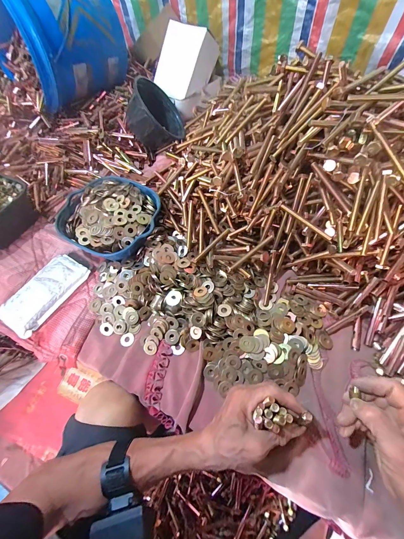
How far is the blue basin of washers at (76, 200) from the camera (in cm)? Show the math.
Edges: (68, 196), (149, 236)
Actual span ≈ 19.2 cm
Apparent span = √((149 − 68)² + (236 − 196)²) = 90 px
Focal length ≈ 240 px
Distance from the camera = focal length × actual span / apparent span = 240 × 19.2 / 90 = 51.2 cm
